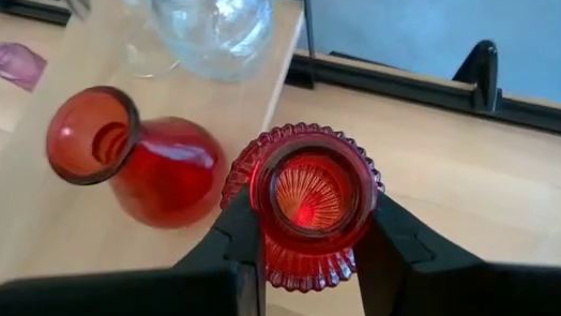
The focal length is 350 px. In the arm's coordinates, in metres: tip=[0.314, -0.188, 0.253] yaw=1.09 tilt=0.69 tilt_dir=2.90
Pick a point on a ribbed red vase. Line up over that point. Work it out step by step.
Ribbed red vase: at (303, 198)
Spot straight below the gripper: (303, 200)
Offset right in the picture ≈ 0.001 m
Offset up in the picture ≈ -0.003 m
Picture right, in the arm's axes = (cos(yaw), sin(yaw)) = (cos(1.09), sin(1.09)) = (0.462, 0.887)
Picture up, in the arm's axes = (-sin(yaw), cos(yaw)) = (-0.887, 0.462)
Move = offset right · picture right + offset up · picture up = 0.001 · (0.462, 0.887) + (-0.003) · (-0.887, 0.462) = (0.003, 0.000) m
Goal = tip + move = (0.314, -0.188) + (0.003, 0.000) = (0.317, -0.188) m
Length of the move = √(0.003² + 0.000²) = 0.003 m
Lined up before moving (within 0.02 m)? 0.003 < 0.02, so yes
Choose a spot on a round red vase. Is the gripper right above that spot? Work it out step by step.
Round red vase: at (161, 170)
Spot straight below the gripper: (303, 200)
Offset right in the picture ≈ -0.071 m
Offset up in the picture ≈ 0.021 m
Picture right, in the arm's axes = (cos(yaw), sin(yaw)) = (cos(1.09), sin(1.09)) = (0.462, 0.887)
Picture up, in the arm's axes = (-sin(yaw), cos(yaw)) = (-0.887, 0.462)
Move = offset right · picture right + offset up · picture up = -0.071 · (0.462, 0.887) + 0.021 · (-0.887, 0.462) = (-0.051, -0.053) m
Goal = tip + move = (0.314, -0.188) + (-0.051, -0.053) = (0.263, -0.241) m
Length of the move = √((-0.051)² + (-0.053)²) = 0.074 m
Lined up (within 0.02 m)? 0.074 ≥ 0.02, so no
